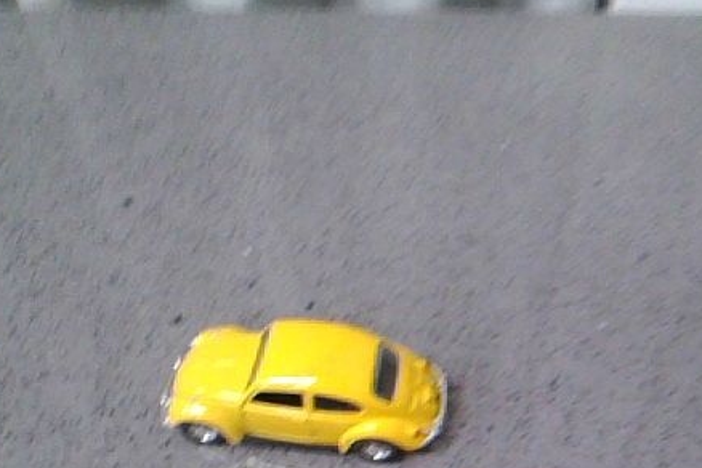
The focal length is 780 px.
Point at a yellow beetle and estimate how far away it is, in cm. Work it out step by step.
Location: (319, 382)
Edge pixels: (174, 373), (445, 400)
Size in the image = sqrt((445 - 174)^2 + (400 - 373)^2) = 272 px
True size ≈ 10.8 cm
Depth = focal length * true size / size in the image = 780 * 10.8 / 272 = 31.0 cm
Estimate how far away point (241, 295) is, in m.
0.37
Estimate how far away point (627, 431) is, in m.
0.33
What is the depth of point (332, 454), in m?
0.32
